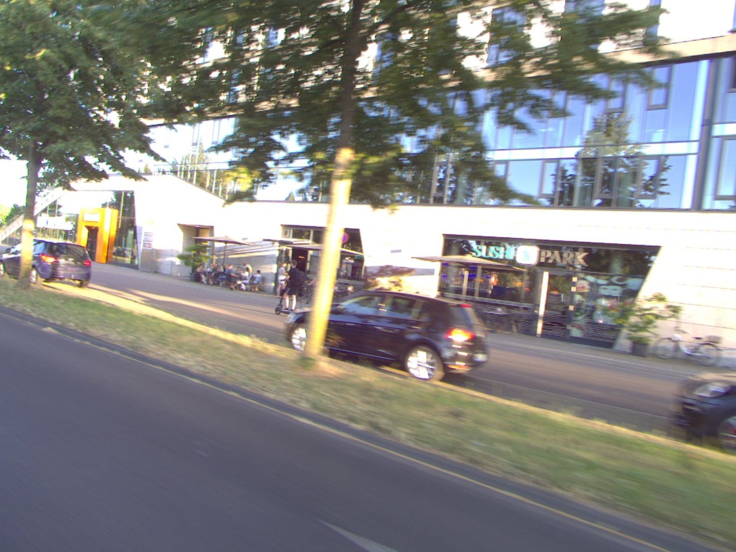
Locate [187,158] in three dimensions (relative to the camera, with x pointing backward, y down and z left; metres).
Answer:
(-31.11, -7.64, 12.11)

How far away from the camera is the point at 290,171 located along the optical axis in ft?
24.4

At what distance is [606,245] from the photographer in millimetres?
16533

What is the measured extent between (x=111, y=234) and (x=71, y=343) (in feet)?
104

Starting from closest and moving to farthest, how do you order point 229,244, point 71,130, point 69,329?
point 69,329 < point 71,130 < point 229,244

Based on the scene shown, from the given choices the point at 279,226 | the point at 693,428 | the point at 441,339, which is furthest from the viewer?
the point at 279,226

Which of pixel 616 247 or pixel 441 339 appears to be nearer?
pixel 441 339

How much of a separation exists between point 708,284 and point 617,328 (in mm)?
3081

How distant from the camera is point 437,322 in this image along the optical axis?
7696 mm

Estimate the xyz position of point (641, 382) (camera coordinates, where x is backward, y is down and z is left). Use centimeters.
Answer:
(-1022, 237, -629)

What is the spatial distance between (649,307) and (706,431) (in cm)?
1144

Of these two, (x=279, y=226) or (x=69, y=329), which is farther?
(x=279, y=226)

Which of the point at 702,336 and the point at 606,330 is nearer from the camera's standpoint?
the point at 702,336

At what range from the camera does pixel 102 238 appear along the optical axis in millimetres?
34817

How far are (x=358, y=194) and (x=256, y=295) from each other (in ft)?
48.1

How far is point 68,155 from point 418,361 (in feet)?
33.9

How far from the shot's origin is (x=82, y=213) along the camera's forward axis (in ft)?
121

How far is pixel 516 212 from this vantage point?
18202 millimetres

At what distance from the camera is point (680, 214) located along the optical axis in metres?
15.2

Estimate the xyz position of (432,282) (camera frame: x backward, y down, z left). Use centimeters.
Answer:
(-2010, 26, -286)

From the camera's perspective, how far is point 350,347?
27.6 ft

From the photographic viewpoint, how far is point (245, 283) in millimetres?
24383

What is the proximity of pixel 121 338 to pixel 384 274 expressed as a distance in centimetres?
1409
